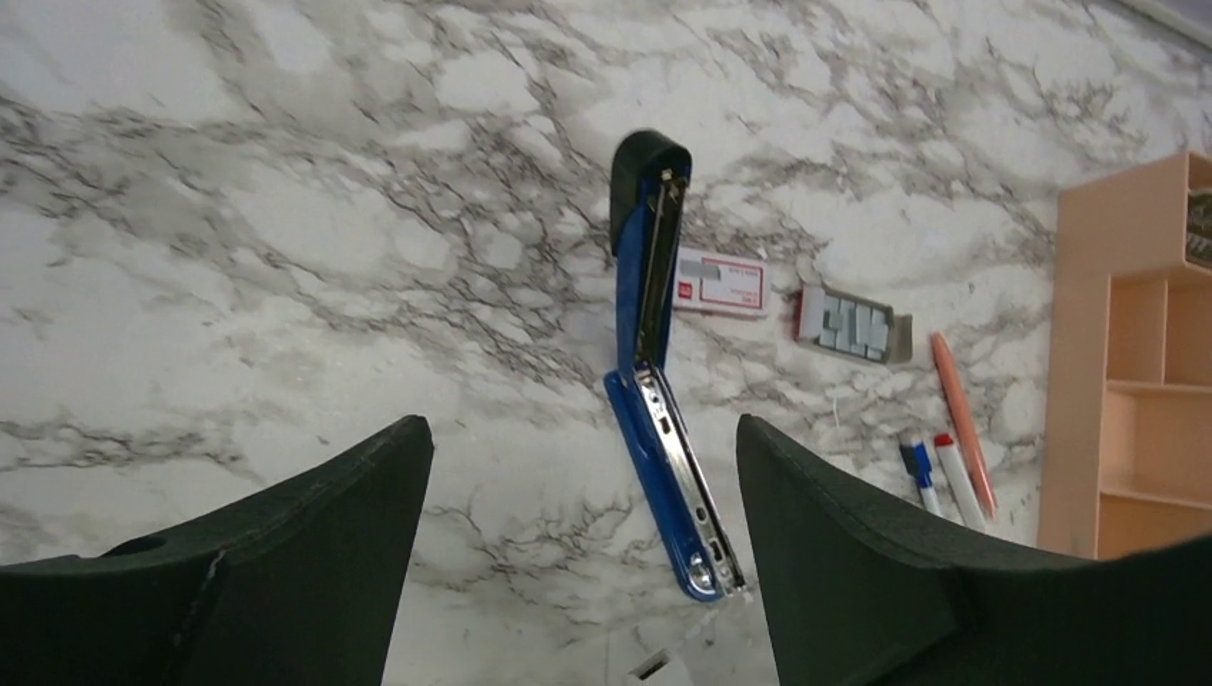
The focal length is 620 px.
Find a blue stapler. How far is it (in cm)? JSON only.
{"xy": [649, 170], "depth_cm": 24.4}
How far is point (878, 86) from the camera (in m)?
0.455
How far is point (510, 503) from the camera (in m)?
0.346
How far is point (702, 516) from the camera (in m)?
0.353
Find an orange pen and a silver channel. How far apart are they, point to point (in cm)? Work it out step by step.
Orange pen: pixel (948, 375), depth ≈ 44.7 cm
Silver channel: pixel (649, 379), depth ≈ 34.7 cm
Gap in the image plane ≈ 22.3 cm
Depth gap = 44.7 − 34.7 = 10.0 cm
Distance = √(gap in the image plane² + depth gap²) = √(22.3² + 10.0²) = 24.4 cm
